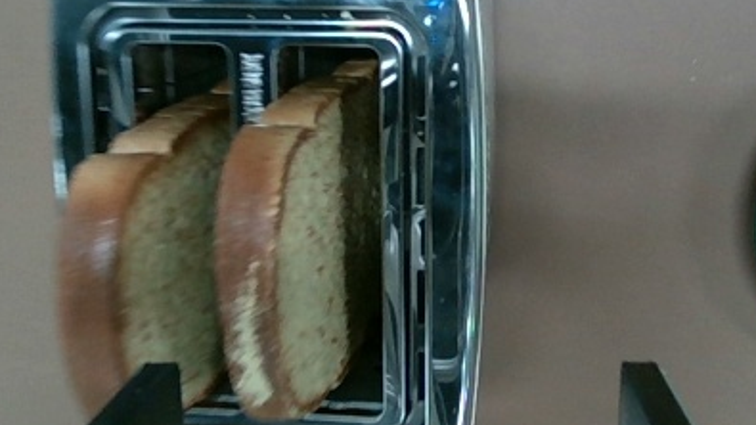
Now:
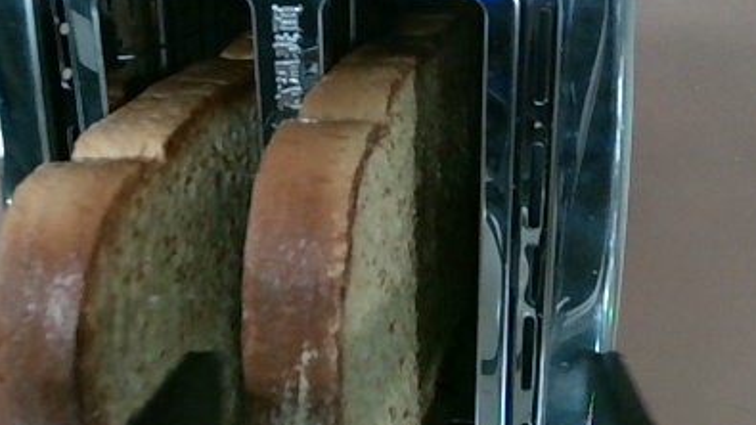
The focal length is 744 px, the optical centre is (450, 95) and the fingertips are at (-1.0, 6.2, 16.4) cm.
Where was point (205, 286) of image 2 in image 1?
[196, 248]
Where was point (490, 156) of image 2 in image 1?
[387, 154]
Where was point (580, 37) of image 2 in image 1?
[440, 73]
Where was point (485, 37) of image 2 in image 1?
[381, 75]
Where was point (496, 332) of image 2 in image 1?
[396, 280]
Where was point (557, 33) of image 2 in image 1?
[426, 71]
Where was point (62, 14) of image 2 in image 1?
[101, 60]
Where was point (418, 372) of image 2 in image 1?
[347, 316]
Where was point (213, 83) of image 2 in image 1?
[204, 108]
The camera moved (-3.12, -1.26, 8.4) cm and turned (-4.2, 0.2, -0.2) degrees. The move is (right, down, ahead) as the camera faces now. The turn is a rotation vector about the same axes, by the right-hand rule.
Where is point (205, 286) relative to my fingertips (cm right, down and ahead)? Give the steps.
In image 1: (196, 248)
Lens distortion: small
Corrected for the turn = (196, 248) rotated by (4.2, -0.2, 0.2) degrees = (196, 191)
Disparity in y = 191 - 286 = -95 px
Pixels from centre = 191 - 95 = 96 px
Depth = (focal length * move down - pixels from centre * move ahead) / disparity = (744 * (-1.26) - 96 * 8.4) / (-95) = (-937.44 - 806.4) / (-95) = -1743.84 / (-95) = 18.4 cm
Right of the camera = (x - centre x) * depth / focal length = (205 - 450) * 18.4 / 744 = -6.1 cm
Down from the camera = (y - centre y) * depth / focal length = (286 - 95) * 18.4 / 744 = 4.7 cm
From the fingertips = (right, down, depth) - fingertips = (-6.1, 4.7, 18.4) - (-1.0, 6.2, 16.4) = (-5.1, -1.5, 2.0) cm
Would the fingertips close on that exact spot? no
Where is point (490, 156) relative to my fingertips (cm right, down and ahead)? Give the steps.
In image 1: (387, 154)
Lens distortion: small
Corrected for the turn = (387, 154) rotated by (4.2, -0.2, 0.2) degrees = (384, 99)
Disparity in x = 384 - 490 = -106 px
Pixels from centre = 384 - 450 = -66 px
Depth = (focal length * move right - pixels from centre * move ahead) / disparity = (744 * (-3.12) - (-66) * 8.4) / (-106) = (-2321.28 - (-554.4)) / (-106) = -1766.88 / (-106) = 16.7 cm
Right of the camera = (x - centre x) * depth / focal length = (490 - 450) * 16.7 / 744 = 0.9 cm
Down from the camera = (y - centre y) * depth / focal length = (156 - 95) * 16.7 / 744 = 1.4 cm
From the fingertips = (right, down, depth) - fingertips = (0.9, 1.4, 16.7) - (-1.0, 6.2, 16.4) = (1.9, -4.8, 0.3) cm
Would the fingertips close on that exact spot? no
